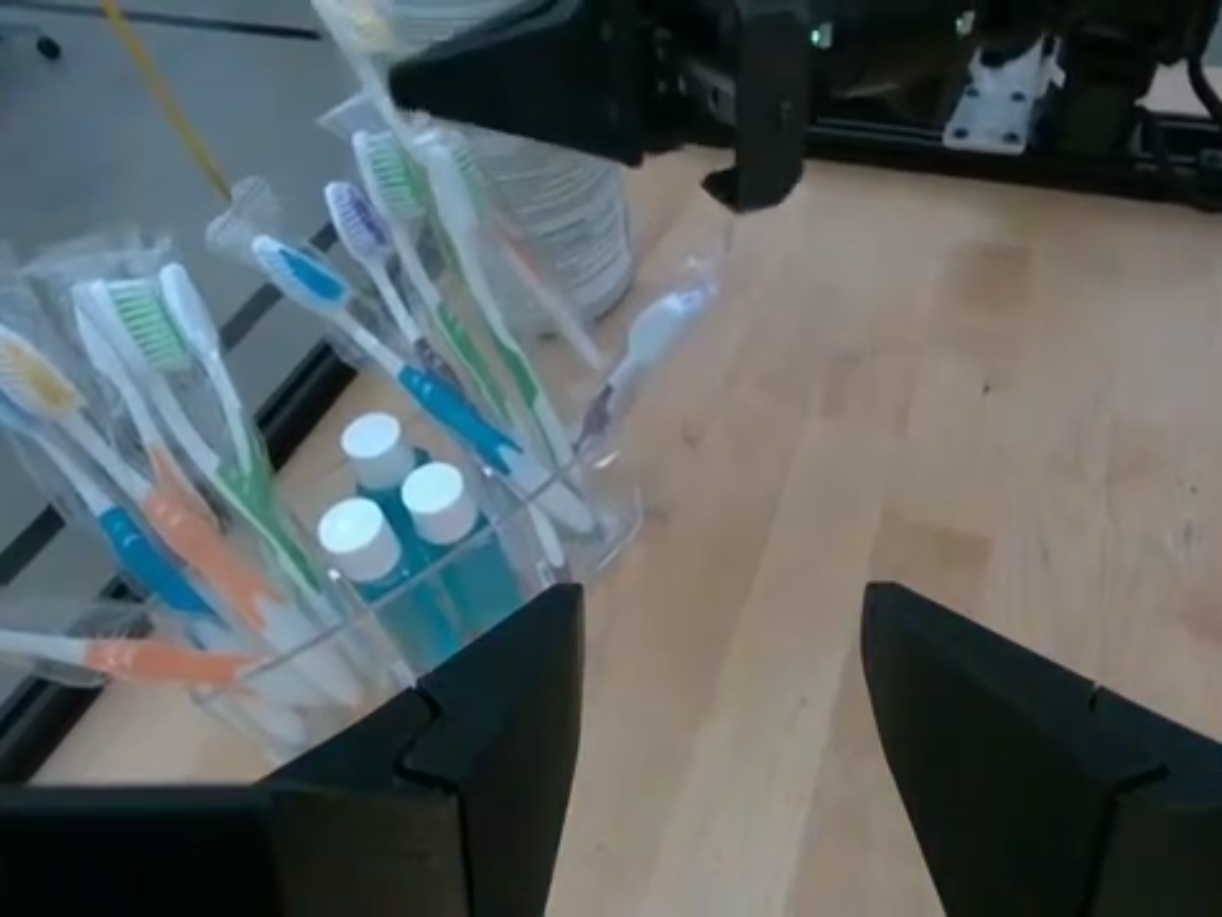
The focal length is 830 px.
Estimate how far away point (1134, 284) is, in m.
0.455
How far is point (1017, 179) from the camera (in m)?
0.521
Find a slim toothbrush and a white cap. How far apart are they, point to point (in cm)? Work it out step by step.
Slim toothbrush: pixel (299, 276), depth: about 26.9 cm
White cap: pixel (436, 495), depth: about 28.6 cm
Gap across the image: about 8.3 cm
Depth gap = 28.6 - 26.9 = 1.7 cm
Total distance = sqrt(gap across the image^2 + depth gap^2) = sqrt(8.3^2 + 1.7^2) = 8.5 cm
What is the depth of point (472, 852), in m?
0.062
